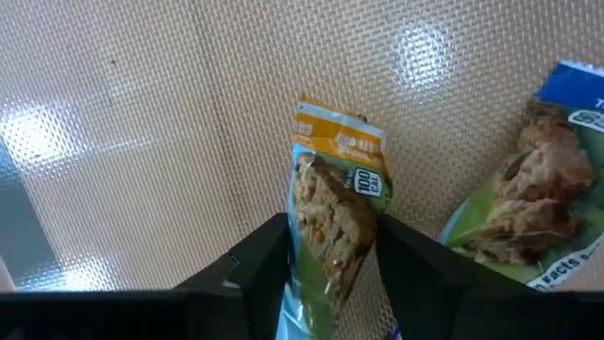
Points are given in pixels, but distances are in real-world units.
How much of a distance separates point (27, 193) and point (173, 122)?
0.237 ft

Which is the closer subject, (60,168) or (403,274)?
(403,274)

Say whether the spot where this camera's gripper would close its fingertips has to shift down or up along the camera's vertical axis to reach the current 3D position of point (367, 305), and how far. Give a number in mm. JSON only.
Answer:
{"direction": "down", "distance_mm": 32}

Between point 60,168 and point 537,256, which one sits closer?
point 537,256

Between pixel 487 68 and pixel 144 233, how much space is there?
5.40 inches

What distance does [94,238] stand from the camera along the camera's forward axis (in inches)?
4.93

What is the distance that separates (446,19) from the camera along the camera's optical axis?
94 mm

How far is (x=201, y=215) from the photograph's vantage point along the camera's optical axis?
0.117m

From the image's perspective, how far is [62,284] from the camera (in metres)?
0.132

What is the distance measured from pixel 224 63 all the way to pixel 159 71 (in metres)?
0.024

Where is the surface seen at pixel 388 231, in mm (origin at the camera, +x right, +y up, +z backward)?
(25, -17, -91)

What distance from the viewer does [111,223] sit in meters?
0.123

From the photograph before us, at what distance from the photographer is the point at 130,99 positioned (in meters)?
0.111

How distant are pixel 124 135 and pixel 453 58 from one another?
0.119 metres

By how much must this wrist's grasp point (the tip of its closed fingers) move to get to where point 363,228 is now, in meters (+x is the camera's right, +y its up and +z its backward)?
(0.007, 0.003, 0.021)

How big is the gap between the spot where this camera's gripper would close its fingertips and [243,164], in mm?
39

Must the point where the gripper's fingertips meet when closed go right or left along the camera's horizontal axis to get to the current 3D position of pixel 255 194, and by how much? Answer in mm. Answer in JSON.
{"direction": "left", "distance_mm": 28}

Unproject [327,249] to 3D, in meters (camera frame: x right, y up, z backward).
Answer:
(0.007, -0.023, -0.090)

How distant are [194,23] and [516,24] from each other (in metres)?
0.103

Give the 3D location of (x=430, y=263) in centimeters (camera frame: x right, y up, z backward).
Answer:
(2.8, -2.0, -6.8)

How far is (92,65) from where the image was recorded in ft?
0.362

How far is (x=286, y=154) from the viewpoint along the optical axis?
109mm

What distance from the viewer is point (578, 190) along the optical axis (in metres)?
0.079

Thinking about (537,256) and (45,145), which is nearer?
(537,256)

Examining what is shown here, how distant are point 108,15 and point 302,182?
91 mm
